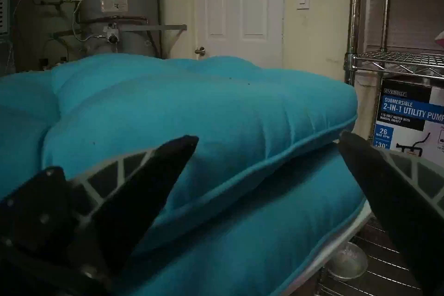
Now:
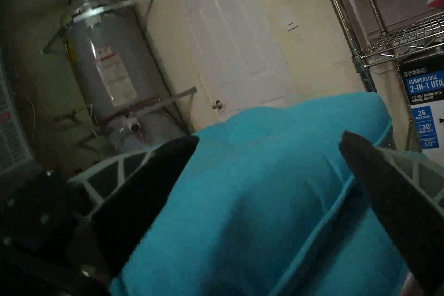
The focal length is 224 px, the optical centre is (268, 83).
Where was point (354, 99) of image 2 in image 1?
[332, 84]
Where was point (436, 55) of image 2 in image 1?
[421, 85]
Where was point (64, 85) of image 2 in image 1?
out of view
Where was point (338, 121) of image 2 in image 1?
[310, 93]
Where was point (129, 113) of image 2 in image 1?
[112, 23]
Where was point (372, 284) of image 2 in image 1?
[280, 250]
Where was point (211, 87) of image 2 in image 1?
[201, 32]
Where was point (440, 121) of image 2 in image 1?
[397, 146]
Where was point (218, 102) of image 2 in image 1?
[202, 49]
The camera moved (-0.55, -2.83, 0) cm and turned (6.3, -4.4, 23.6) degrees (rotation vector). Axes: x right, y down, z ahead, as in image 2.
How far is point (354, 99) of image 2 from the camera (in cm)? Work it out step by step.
Same point in image 1: (332, 84)
Lens distortion: small
Without the rotation = (332, 84) rotated by (-6.3, 4.4, -23.6) degrees = (351, 78)
Shift in y = 78 - 99 = -21 px
Pixels from centre = 78 - 83 = -5 px
Depth = (focal length * move down - pixels from centre * move ahead) / shift = (224 * (-2.83) - (-5) * 0) / (-21) = (-633.92 - 0) / (-21) = -633.92 / (-21) = 30.2 cm
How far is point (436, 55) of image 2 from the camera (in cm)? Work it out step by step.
Same point in image 1: (421, 85)
Lens distortion: too large to triangulate
Depth: about 45.6 cm
